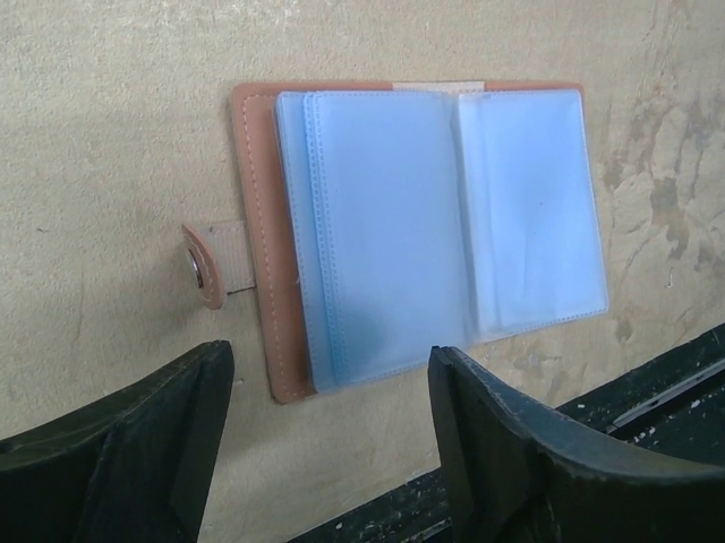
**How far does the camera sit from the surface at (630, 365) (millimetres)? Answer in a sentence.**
The depth is 263 millimetres.

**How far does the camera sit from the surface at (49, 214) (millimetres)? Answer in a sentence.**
The depth is 131 millimetres.

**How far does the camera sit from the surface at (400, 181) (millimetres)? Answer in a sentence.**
The depth is 168 millimetres.

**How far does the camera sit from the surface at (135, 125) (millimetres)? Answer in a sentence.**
The depth is 140 millimetres.

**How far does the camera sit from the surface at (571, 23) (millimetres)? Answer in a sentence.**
The depth is 223 millimetres.

